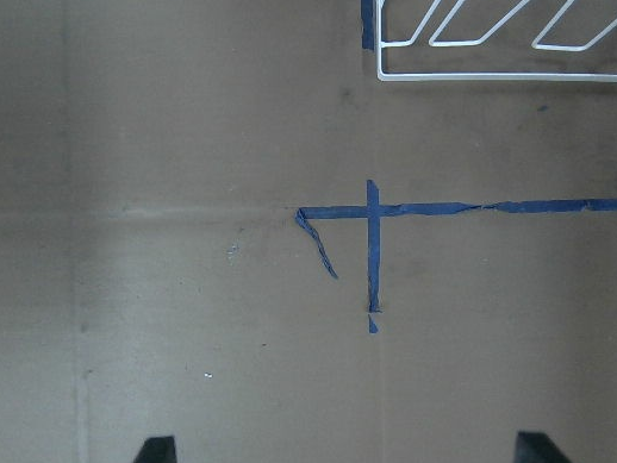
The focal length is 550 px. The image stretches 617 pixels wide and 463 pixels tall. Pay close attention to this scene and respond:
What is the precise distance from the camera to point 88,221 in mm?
461

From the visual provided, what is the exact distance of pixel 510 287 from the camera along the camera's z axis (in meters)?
0.465

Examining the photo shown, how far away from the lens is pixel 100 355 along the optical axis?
460mm

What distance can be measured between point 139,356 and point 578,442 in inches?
14.78

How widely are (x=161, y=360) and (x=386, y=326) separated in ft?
0.626

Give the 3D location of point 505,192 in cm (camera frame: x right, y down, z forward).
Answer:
(16.4, -3.3, 46.6)

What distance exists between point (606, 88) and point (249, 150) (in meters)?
0.303

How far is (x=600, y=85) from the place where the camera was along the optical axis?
1.536 feet

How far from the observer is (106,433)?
0.459m

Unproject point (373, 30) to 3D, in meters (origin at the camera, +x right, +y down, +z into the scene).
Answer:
(0.054, -0.167, 0.466)

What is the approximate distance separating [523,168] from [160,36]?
32.2 centimetres

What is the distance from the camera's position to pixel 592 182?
1.532ft

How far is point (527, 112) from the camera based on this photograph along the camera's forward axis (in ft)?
1.533

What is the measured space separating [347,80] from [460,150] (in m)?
0.111

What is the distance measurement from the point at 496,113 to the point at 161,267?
307 mm

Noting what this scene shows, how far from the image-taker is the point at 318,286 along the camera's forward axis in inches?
18.22

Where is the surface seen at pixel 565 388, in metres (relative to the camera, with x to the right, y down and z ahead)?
(0.215, 0.132, 0.464)

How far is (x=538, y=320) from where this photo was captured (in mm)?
464
